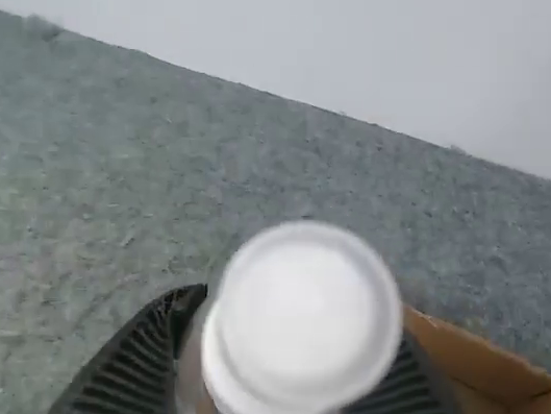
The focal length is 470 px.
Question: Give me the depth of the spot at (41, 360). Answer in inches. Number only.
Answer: 12.9

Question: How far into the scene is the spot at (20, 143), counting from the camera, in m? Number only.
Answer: 0.453

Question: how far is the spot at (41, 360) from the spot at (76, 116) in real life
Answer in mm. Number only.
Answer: 248

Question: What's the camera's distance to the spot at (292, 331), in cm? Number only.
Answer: 7.3

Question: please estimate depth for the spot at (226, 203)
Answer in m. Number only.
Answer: 0.422

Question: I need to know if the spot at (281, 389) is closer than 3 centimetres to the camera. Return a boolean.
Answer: False

